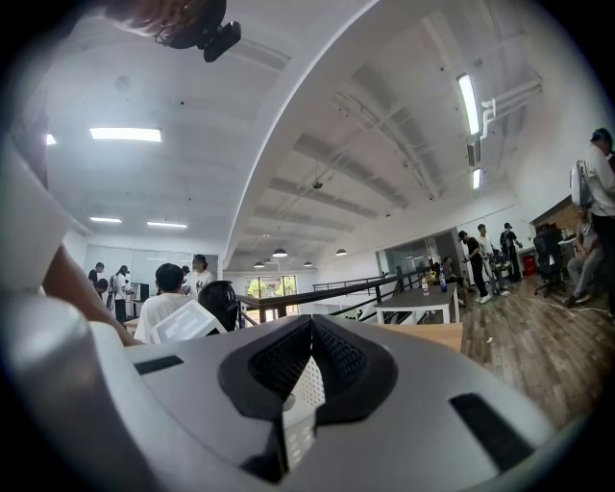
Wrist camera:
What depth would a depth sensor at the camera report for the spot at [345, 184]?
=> 410 centimetres
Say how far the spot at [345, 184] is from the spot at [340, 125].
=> 205 centimetres
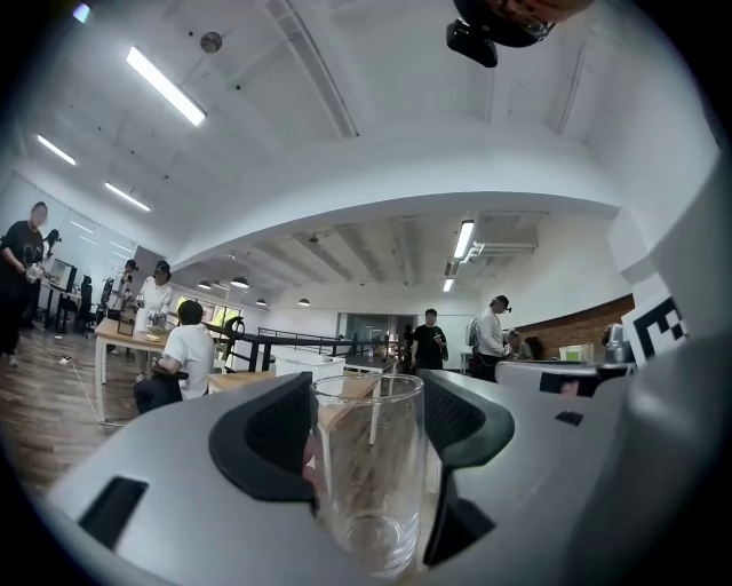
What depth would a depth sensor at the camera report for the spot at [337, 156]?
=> 179 centimetres
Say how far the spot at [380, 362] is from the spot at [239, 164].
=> 423 centimetres
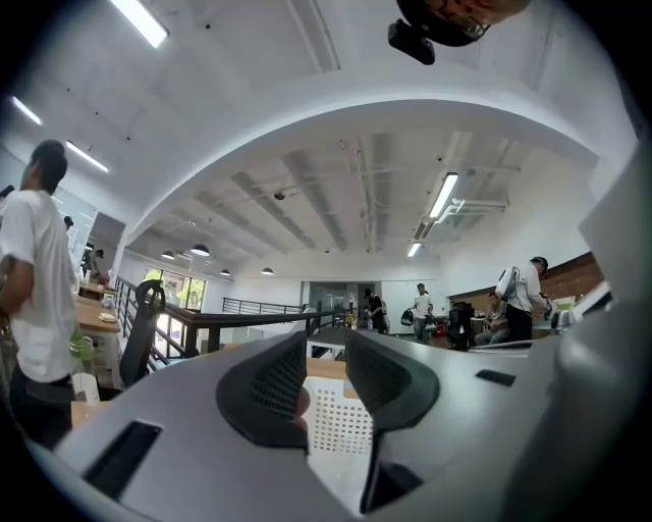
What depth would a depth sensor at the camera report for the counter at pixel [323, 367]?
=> 91 centimetres
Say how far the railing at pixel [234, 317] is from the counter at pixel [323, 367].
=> 68 centimetres
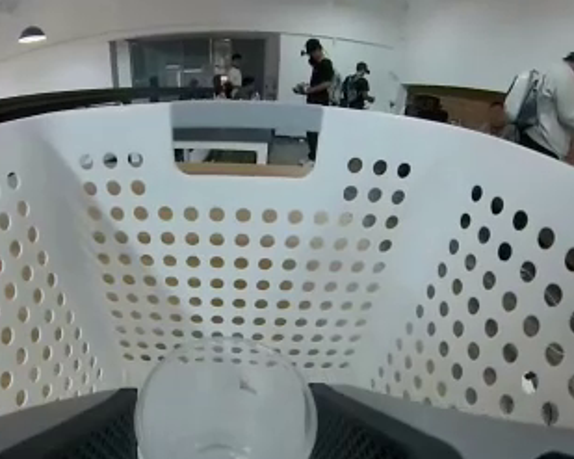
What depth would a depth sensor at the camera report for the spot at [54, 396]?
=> 12 centimetres
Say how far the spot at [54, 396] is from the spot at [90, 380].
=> 5 centimetres
